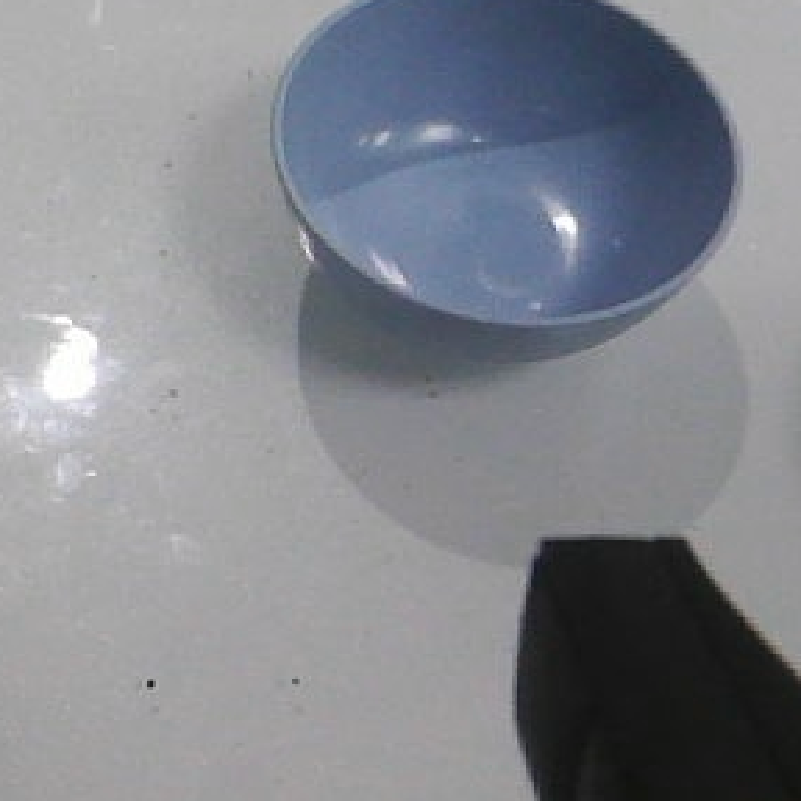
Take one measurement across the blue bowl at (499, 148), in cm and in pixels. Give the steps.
Actual size ≈ 13.2 cm
Edges: (281, 86), (726, 221)
Size in the image = √((726 - 281)² + (221 - 86)²) = 465 px
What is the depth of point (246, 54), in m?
0.483
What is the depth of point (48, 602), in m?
0.367
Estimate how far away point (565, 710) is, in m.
0.097
